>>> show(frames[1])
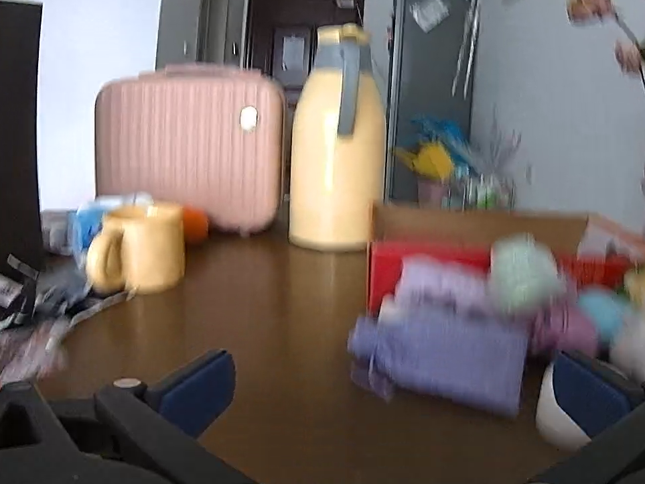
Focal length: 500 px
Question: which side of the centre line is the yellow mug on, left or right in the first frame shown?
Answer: Left

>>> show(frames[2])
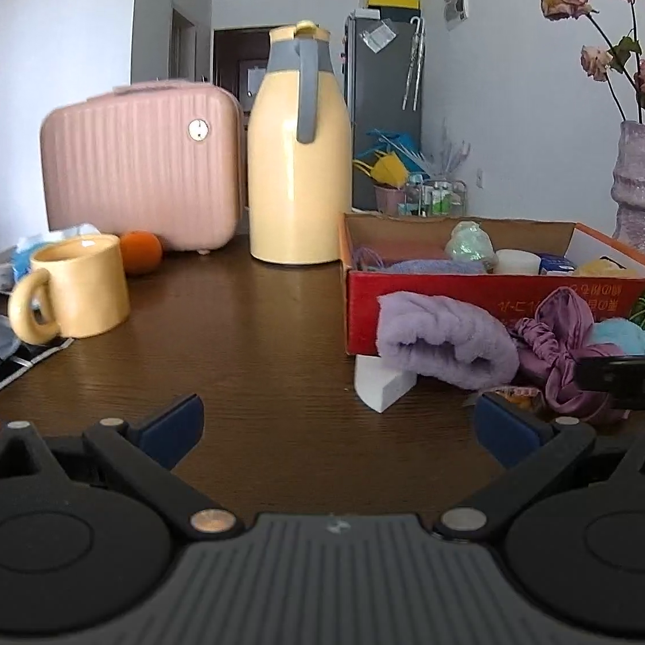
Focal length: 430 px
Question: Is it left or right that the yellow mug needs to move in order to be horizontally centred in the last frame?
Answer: Right

